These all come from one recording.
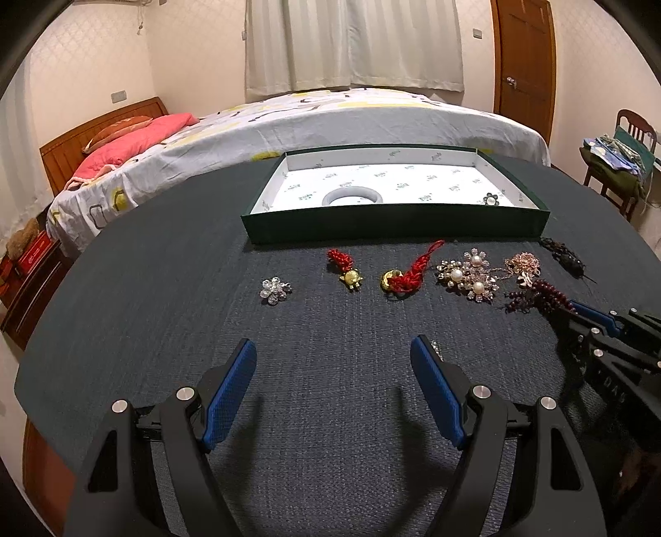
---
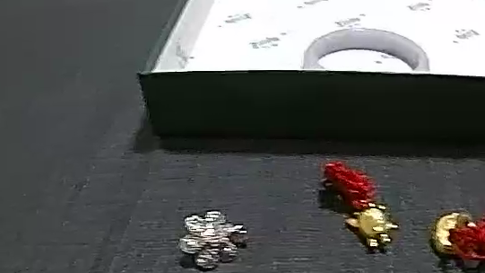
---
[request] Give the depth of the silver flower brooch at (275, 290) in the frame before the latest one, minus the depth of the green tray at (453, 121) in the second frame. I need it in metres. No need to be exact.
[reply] -0.04
